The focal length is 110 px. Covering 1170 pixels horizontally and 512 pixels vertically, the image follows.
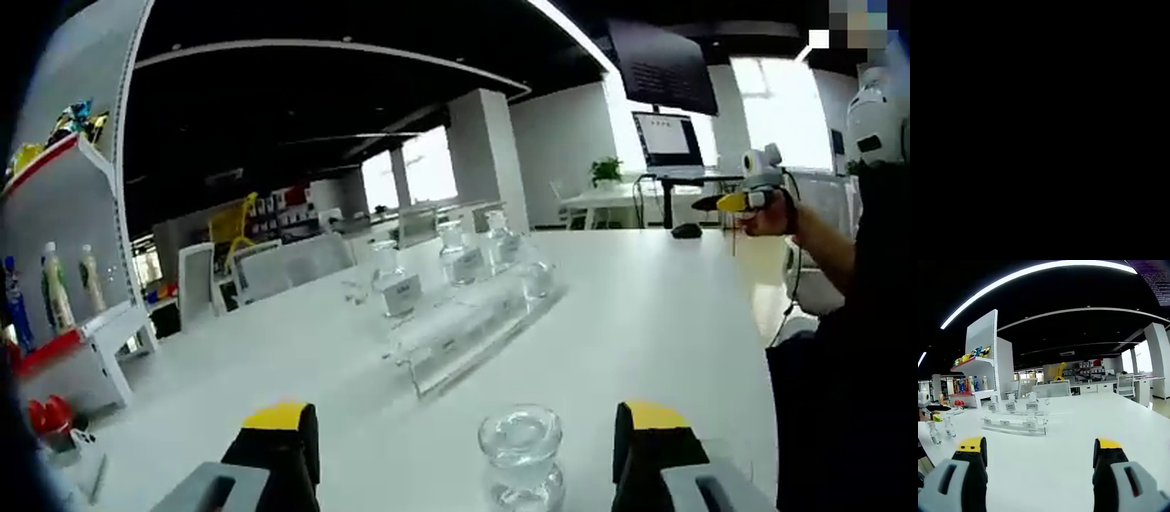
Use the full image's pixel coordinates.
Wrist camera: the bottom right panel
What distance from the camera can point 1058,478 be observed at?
0.550 feet

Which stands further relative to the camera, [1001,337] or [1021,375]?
[1021,375]

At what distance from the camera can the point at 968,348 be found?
144.5 cm

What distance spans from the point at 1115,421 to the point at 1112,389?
2.222m

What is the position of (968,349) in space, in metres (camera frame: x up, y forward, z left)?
(0.609, 1.447, 1.247)

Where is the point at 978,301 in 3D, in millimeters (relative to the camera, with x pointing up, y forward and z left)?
(1927, 1607, 1464)

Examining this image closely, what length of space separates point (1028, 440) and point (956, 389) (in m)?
1.468

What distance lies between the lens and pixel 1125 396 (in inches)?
82.24

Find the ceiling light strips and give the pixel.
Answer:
[1041, 267]

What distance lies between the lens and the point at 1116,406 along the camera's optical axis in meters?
0.579

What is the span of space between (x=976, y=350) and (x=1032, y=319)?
2.459m

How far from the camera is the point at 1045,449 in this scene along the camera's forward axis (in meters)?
0.291

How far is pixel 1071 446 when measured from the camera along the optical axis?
0.286 m

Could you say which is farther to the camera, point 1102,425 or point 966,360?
point 966,360

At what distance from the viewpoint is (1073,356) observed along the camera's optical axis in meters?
6.026

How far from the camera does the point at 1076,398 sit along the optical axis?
1042mm

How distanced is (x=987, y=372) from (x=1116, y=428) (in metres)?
1.415

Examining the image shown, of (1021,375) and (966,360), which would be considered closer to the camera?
(966,360)
